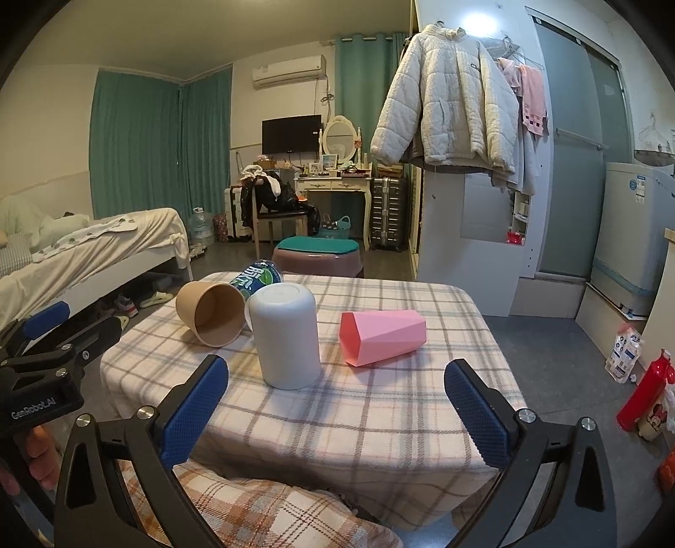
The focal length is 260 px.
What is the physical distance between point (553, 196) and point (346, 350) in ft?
4.975

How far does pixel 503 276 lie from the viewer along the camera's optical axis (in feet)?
4.059

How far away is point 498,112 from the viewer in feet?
2.443

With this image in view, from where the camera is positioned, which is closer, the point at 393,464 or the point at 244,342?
the point at 393,464

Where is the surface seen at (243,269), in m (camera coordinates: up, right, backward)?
(0.108, -0.787, -2.075)

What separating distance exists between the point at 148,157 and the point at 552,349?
438.8 cm

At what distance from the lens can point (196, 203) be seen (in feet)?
10.867

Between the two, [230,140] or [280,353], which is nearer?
[280,353]

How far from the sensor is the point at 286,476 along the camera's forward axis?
20.6 cm

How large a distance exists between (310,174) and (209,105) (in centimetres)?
205.4

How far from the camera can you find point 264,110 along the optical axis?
8.469ft

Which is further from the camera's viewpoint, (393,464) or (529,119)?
(529,119)

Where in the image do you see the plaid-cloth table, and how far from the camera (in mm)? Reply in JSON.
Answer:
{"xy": [379, 404], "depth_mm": 245}

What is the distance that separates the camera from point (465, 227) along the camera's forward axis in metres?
1.253

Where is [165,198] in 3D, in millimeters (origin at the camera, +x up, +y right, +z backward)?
(1189, -2413, -2934)

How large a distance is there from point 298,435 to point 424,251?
122.4 cm

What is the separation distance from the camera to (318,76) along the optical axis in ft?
7.513

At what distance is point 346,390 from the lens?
0.267 metres
